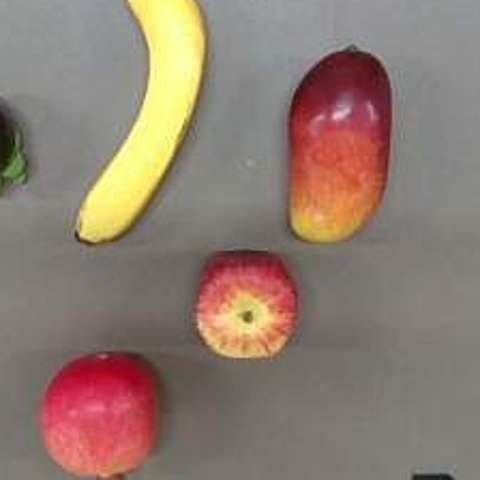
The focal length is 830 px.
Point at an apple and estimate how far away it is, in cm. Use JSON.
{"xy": [247, 303], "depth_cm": 50.5}
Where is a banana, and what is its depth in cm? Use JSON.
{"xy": [148, 95], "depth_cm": 51.5}
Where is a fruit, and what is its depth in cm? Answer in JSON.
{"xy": [101, 416], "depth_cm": 51.7}
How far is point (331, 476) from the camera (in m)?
0.589
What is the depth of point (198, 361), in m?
0.577
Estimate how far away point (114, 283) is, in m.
0.569
